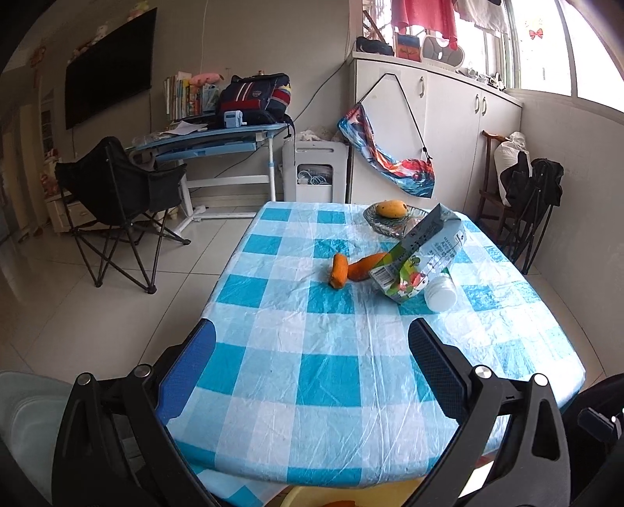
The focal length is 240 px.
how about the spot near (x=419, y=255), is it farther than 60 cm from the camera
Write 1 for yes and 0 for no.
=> 0
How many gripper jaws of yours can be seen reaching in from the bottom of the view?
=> Two jaws
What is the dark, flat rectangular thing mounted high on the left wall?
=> A television
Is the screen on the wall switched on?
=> No, the screen on the wall is dark.
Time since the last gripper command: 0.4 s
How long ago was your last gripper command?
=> My last gripper command was 0.4 s ago.
